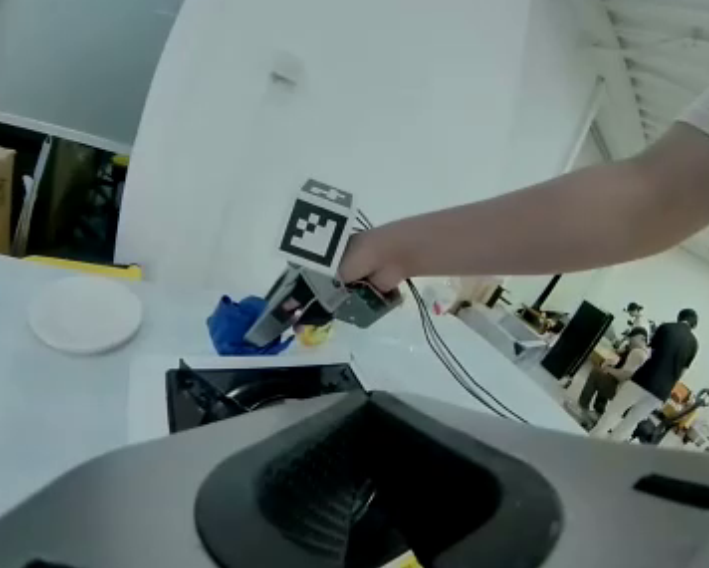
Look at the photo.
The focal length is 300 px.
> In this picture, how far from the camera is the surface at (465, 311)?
198.0 centimetres
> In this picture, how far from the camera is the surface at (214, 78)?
73.4 centimetres
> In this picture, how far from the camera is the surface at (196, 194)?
90.9 centimetres
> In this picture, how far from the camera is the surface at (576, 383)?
341.1 centimetres
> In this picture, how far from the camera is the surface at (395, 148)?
114.5 centimetres
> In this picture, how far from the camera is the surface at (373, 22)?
81.4 centimetres
